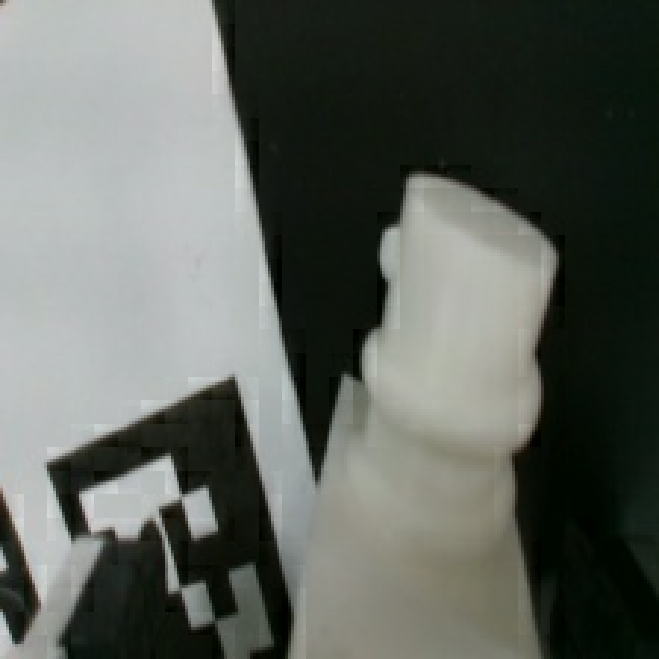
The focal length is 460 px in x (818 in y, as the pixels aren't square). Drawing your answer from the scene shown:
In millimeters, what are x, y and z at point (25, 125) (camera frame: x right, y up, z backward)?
(-59, 21, -89)

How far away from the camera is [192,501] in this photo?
99 mm

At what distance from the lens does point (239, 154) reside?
82mm

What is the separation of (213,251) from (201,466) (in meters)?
0.03

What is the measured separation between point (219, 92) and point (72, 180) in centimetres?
3.2

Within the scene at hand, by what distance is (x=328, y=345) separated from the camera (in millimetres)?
87

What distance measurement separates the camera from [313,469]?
92 mm

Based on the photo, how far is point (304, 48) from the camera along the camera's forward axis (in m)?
0.08

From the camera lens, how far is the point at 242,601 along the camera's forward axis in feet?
0.33

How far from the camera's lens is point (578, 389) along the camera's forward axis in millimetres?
80

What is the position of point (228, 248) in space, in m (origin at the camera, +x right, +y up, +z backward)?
(-0.020, 0.008, -0.086)

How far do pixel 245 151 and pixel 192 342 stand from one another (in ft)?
0.08

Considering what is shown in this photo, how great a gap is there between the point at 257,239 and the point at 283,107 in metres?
0.01

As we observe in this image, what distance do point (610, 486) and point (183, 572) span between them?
3.36 inches

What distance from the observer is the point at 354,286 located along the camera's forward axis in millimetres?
83

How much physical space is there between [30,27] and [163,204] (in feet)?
0.10

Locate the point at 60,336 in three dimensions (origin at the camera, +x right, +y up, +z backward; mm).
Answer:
(-57, -1, -97)

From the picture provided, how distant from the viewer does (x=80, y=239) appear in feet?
0.30

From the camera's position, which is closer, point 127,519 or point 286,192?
point 286,192
